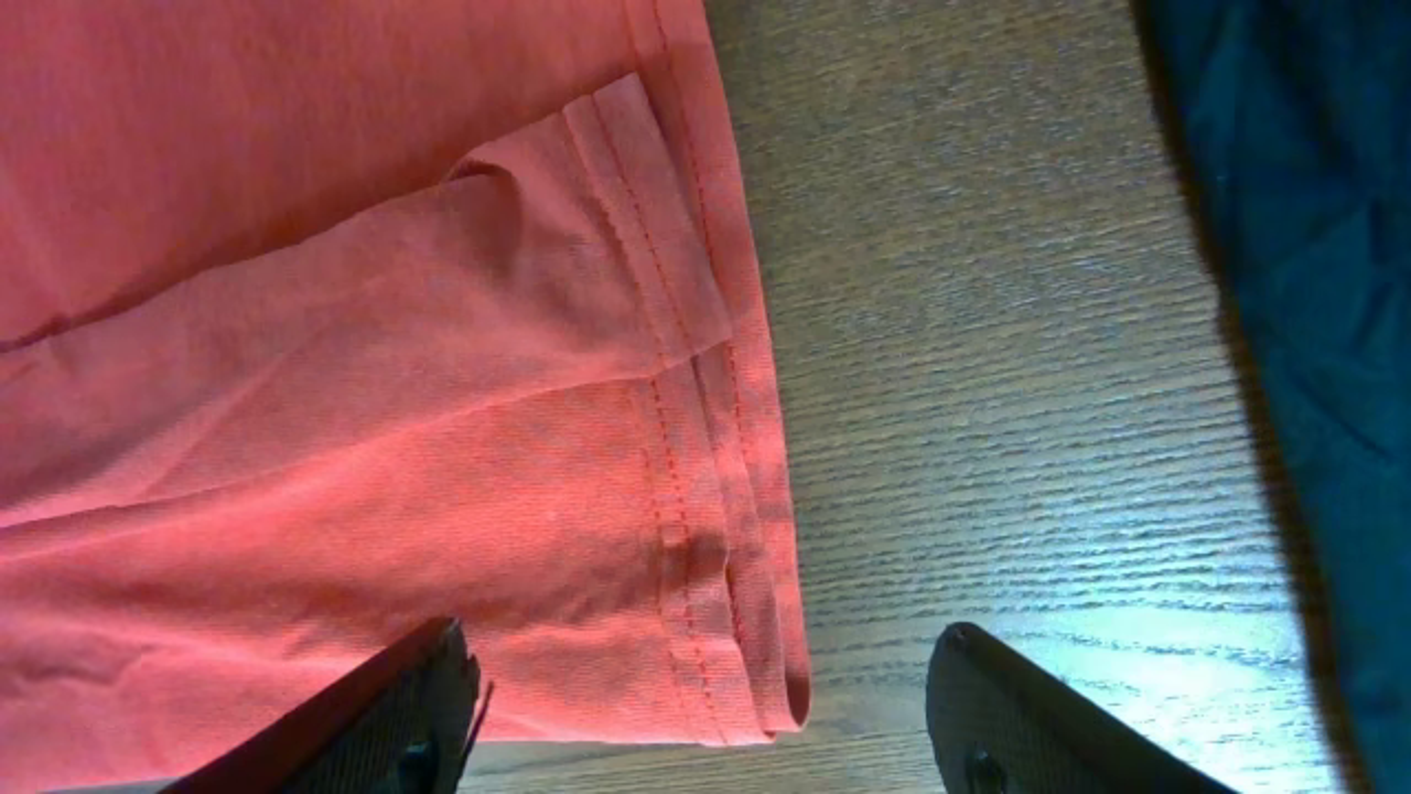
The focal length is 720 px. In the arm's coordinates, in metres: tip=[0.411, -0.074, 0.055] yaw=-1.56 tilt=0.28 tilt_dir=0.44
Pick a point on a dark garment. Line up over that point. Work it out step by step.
Dark garment: pixel (1286, 67)
Where the gripper would land: (732, 518)
Gap right in the image ~ 0.090 m
Gap up in the image ~ 0.084 m
Image right, in the arm's axes = (cos(yaw), sin(yaw)) = (cos(-1.56), sin(-1.56)) = (0.011, -1.000)
Image up, in the arm's axes = (-sin(yaw), cos(yaw)) = (1.000, 0.011)
Move = gap right * image right + gap up * image up = 0.090 * (0.011, -1.000) + 0.084 * (1.000, 0.011) = (0.085, -0.089) m
New position = tip + move = (0.411, -0.074) + (0.085, -0.089) = (0.496, -0.163) m
Length of the move = sqrt(0.085**2 + (-0.089)**2) = 0.123 m
Lined up before moving (within 0.02 m)? 0.123 >= 0.02, so no
